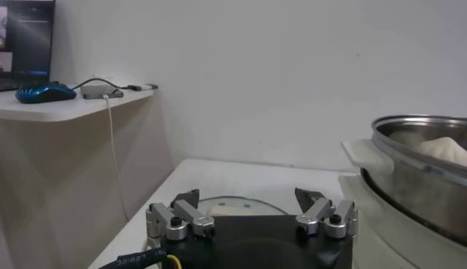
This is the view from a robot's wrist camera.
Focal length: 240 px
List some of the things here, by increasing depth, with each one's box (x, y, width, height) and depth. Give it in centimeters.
stainless steel pot: [342, 115, 125, 131], 23.3 cm
blue computer mouse: [15, 83, 62, 21], 46.2 cm
black laptop: [0, 0, 55, 91], 67.7 cm

